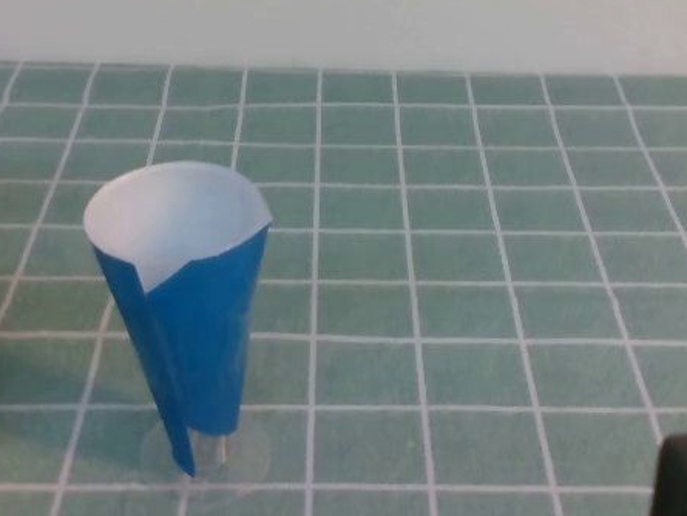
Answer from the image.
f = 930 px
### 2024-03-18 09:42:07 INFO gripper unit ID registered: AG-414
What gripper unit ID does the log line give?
The log line gives the gripper unit ID as AG-414.

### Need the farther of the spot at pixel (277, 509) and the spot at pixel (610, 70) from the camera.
The spot at pixel (610, 70)

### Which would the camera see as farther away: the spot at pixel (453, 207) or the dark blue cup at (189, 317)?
The spot at pixel (453, 207)

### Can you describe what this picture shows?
A cone-shaped roll of paper, blue outside and white inside, sits upright on a clear round base on a green surface with a grid of pale lines.

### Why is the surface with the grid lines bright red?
The surface with the grid lines is green, not red.

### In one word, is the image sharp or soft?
Soft

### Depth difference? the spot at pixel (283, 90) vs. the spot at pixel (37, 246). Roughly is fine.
About 4 inches

